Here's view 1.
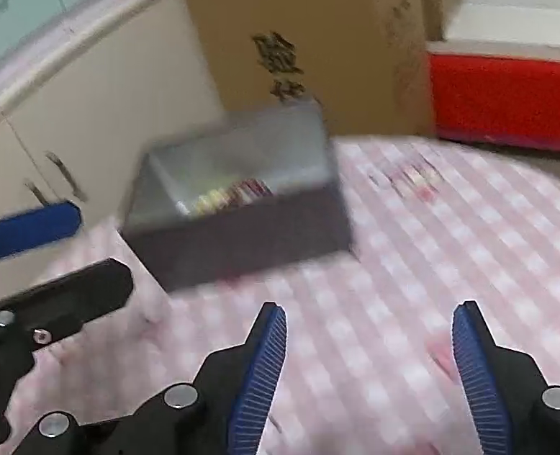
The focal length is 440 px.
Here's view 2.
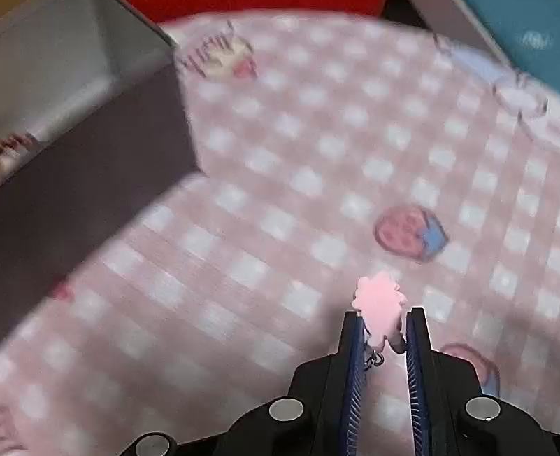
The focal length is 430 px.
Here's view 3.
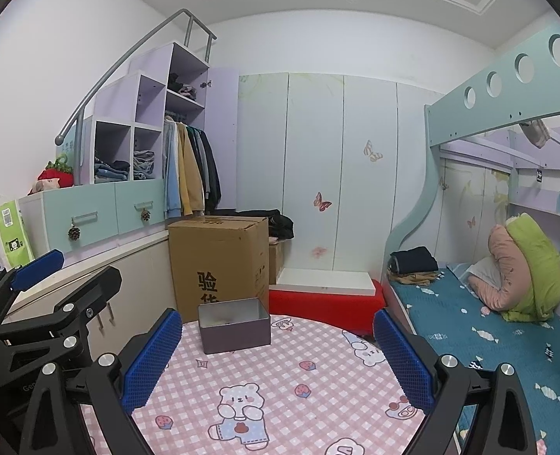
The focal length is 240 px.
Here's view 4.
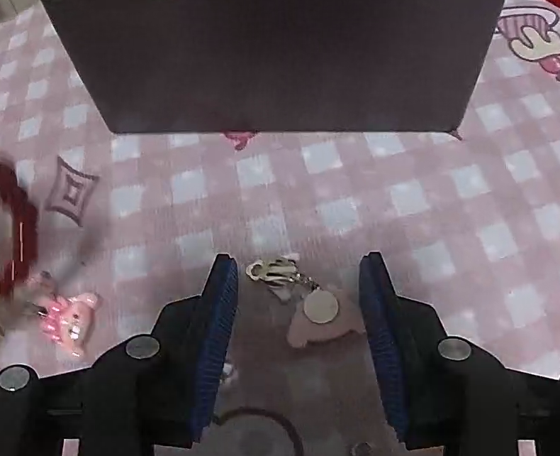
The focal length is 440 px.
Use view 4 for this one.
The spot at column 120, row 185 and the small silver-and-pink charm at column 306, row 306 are eight centimetres apart.
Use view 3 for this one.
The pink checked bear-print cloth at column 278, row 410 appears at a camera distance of twenty-nine centimetres.
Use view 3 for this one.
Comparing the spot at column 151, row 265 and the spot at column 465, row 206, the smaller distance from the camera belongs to the spot at column 151, row 265.
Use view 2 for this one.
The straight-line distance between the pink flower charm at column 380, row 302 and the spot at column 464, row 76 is seventeen centimetres.
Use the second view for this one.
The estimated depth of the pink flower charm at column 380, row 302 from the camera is thirteen centimetres.
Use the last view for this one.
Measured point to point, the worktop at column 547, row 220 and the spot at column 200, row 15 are fourteen centimetres apart.
